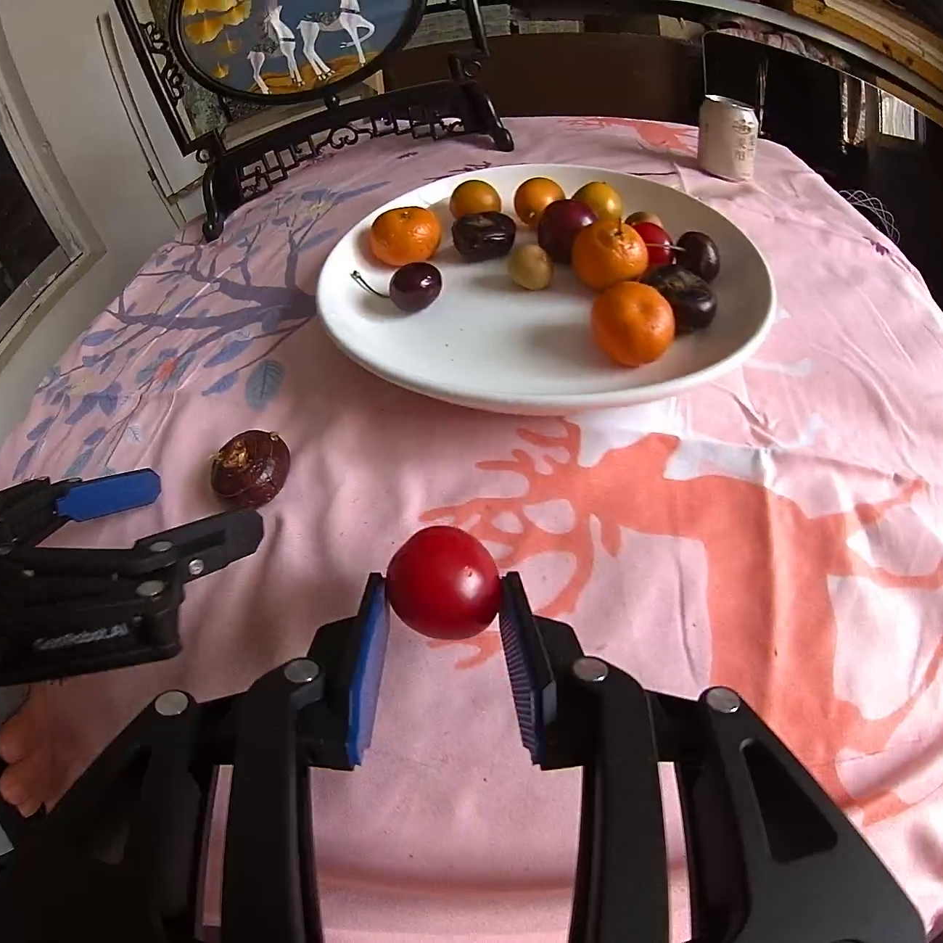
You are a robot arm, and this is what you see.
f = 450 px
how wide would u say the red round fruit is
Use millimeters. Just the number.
32
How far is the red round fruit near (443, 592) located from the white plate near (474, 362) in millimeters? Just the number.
127
